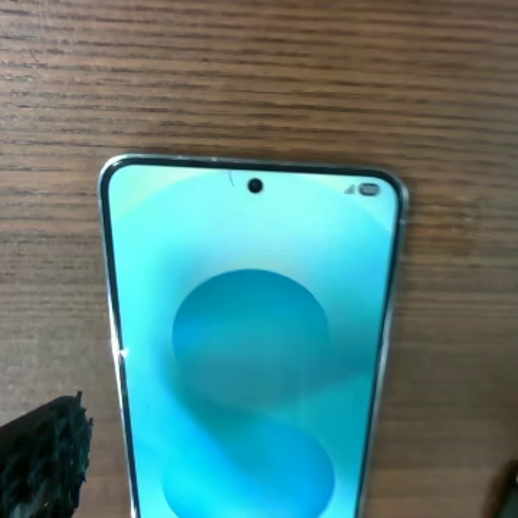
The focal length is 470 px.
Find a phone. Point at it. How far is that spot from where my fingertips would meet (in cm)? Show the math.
Where the fingertips would meet: at (310, 425), depth ≈ 9.5 cm
Phone: at (251, 243), depth ≈ 11.2 cm
Ahead = object depth − fingertip depth = 11.2 − 9.5 = 1.7 cm
Right of the fingertips ≈ -1.4 cm
Down from the fingertips ≈ -3.8 cm
Total distance = √(ahead² + right² + down²) = √(1.7² + (-1.4)² + (-3.8)²) = 4.4 cm
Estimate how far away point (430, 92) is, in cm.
11.2
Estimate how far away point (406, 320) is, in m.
0.133
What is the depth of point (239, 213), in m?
0.109
